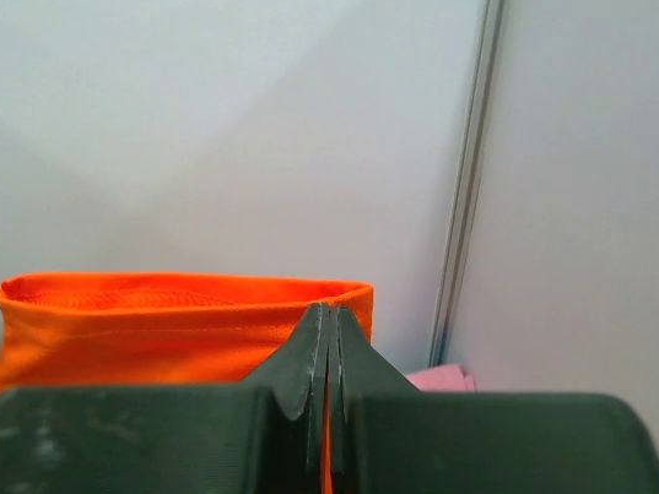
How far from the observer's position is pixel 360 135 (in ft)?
2.558

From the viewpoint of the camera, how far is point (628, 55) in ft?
1.441

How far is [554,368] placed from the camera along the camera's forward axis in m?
0.571

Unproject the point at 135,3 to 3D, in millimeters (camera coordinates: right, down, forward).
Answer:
(-270, -340, 671)

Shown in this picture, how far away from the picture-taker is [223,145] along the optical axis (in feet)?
2.533

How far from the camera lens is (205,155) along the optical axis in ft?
2.551

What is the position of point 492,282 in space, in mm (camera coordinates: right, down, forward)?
(258, 56, 753)

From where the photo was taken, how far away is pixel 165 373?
0.626 feet

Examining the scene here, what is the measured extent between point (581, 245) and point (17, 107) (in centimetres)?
79.9

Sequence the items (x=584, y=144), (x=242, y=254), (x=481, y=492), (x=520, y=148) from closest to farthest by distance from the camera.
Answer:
1. (x=481, y=492)
2. (x=584, y=144)
3. (x=520, y=148)
4. (x=242, y=254)

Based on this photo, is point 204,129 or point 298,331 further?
point 204,129

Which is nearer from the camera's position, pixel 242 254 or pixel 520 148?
pixel 520 148

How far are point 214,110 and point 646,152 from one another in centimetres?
57.8

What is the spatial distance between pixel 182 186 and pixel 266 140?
163 mm

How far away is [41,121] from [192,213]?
26.1 cm

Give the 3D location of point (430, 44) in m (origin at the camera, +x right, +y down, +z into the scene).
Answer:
(0.151, -0.304, 0.720)

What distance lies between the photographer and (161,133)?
75.7 cm

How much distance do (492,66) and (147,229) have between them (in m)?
0.620

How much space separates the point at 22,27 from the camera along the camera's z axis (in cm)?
67.5

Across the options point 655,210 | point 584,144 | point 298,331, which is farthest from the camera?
point 584,144

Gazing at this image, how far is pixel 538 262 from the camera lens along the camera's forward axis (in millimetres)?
609

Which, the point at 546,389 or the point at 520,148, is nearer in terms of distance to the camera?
the point at 546,389

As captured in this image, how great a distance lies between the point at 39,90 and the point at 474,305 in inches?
30.30
